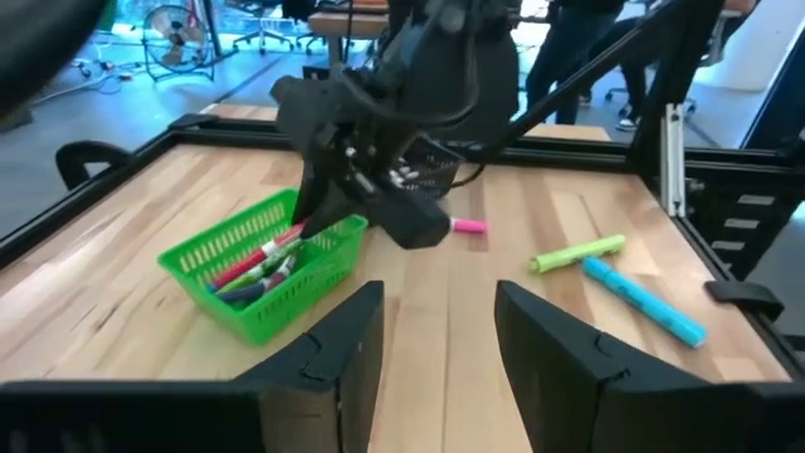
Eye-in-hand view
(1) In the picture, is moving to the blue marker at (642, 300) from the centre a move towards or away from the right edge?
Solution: towards
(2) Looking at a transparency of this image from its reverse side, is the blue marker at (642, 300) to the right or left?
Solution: left
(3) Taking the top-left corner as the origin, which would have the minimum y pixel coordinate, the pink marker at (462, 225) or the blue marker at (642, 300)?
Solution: the pink marker
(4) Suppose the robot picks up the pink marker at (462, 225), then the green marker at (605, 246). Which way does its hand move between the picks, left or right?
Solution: right
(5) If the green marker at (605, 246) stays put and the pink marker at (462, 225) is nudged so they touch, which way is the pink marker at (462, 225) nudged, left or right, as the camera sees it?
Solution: right
